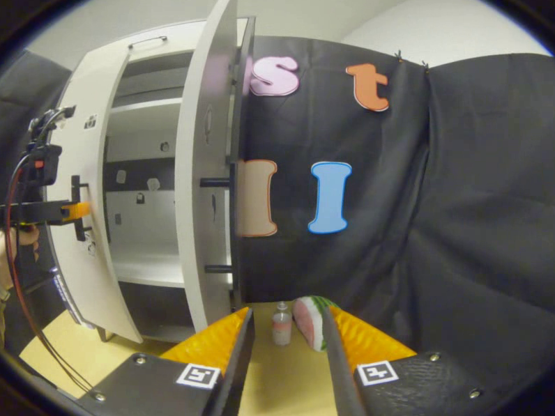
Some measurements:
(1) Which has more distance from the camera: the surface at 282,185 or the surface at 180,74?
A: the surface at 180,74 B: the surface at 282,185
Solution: B: the surface at 282,185
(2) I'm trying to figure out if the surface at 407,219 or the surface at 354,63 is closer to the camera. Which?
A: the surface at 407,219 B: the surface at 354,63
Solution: B: the surface at 354,63
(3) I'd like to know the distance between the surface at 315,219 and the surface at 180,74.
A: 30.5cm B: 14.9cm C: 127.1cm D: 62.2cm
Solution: D: 62.2cm
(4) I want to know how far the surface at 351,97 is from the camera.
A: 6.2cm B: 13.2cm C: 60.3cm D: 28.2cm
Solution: C: 60.3cm
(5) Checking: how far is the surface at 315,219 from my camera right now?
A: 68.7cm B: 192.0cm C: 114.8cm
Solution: A: 68.7cm
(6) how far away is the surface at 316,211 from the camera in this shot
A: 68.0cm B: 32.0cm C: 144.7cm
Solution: A: 68.0cm
